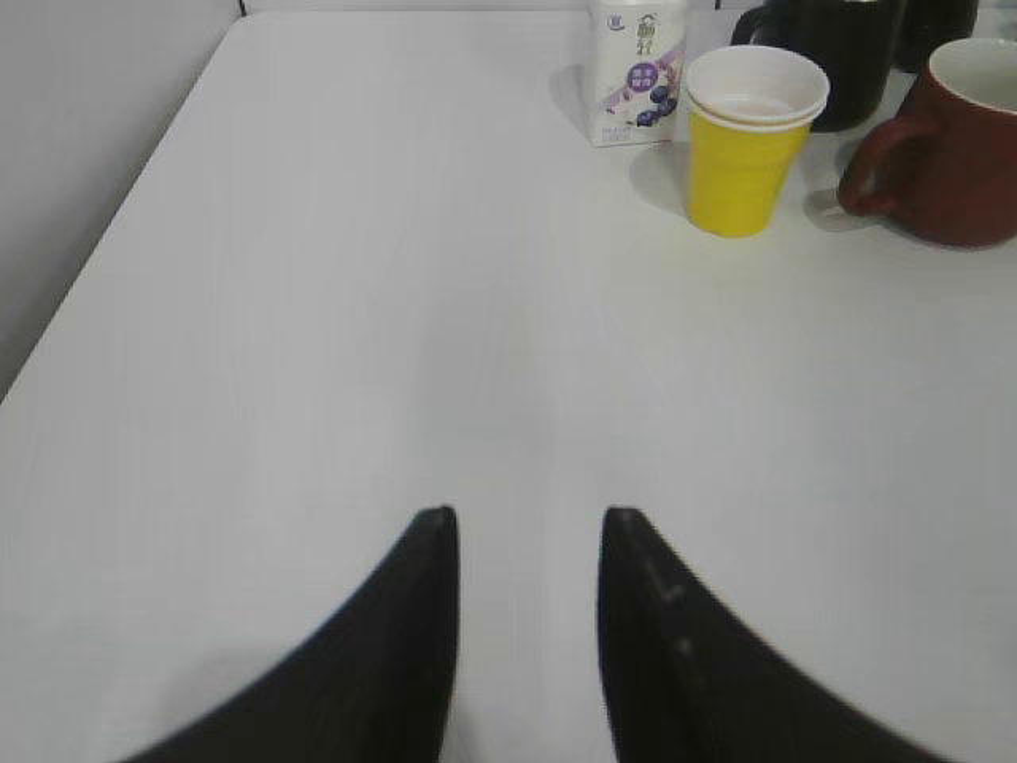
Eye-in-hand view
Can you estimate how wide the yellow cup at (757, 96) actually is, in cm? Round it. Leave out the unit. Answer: 6
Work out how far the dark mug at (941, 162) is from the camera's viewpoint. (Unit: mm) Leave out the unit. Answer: 410
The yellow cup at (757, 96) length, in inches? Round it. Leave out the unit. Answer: 4
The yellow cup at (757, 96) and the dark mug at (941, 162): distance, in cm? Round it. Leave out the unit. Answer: 10
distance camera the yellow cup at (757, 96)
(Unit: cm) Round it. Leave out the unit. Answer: 43
